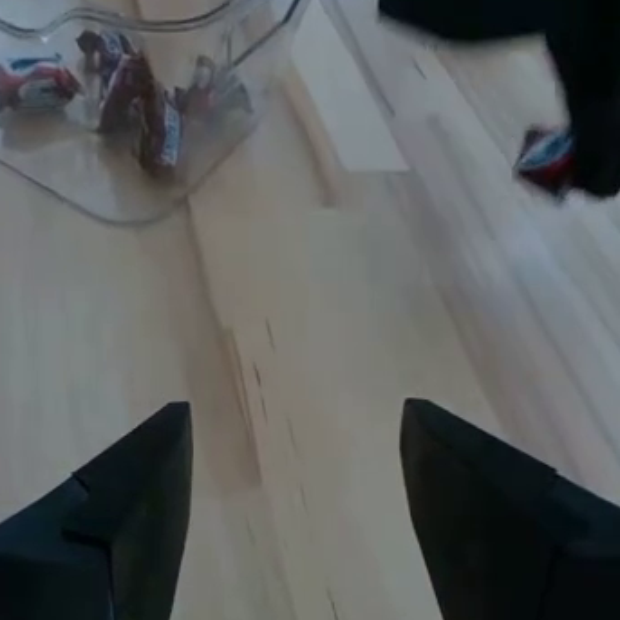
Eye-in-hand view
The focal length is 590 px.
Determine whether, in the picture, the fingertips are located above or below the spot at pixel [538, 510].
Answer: above
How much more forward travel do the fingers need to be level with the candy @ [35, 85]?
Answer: 22.0 cm
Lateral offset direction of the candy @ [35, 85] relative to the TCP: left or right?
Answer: left
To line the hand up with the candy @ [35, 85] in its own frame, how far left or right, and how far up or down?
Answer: 10.8 cm left / 6.5 cm up
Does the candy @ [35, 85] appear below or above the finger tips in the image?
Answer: above
